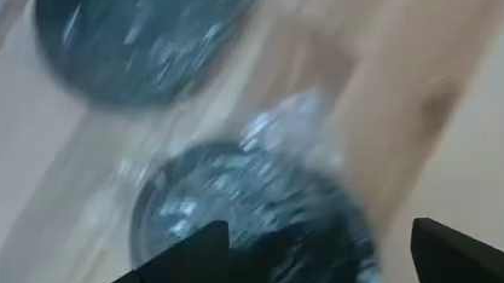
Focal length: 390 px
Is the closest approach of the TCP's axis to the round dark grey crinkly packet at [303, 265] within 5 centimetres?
yes
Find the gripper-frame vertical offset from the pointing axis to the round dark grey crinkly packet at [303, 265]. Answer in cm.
down by 3.7
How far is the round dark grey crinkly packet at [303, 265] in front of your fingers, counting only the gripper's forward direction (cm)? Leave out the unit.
3.6
